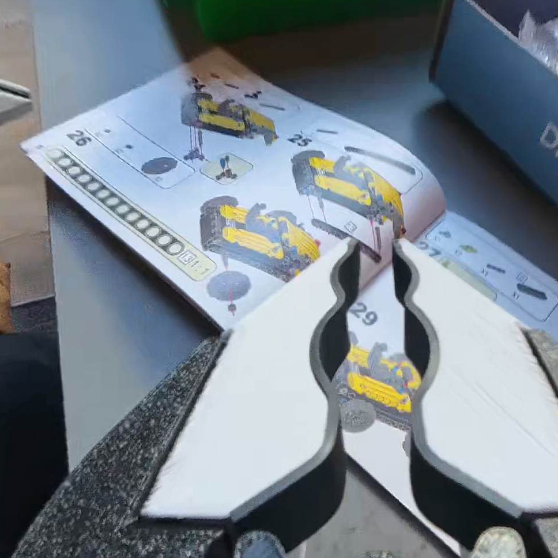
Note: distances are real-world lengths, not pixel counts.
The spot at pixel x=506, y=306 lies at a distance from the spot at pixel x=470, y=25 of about 0.142 meters.
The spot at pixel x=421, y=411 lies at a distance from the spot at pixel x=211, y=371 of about 0.040 meters.
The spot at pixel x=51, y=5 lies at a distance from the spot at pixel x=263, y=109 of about 0.169 meters.
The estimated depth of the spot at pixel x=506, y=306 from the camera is 0.195 meters.
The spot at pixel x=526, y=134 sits 0.215 meters from the camera.
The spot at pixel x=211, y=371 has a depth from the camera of 0.091 meters.
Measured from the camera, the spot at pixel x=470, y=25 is 0.220 meters away.
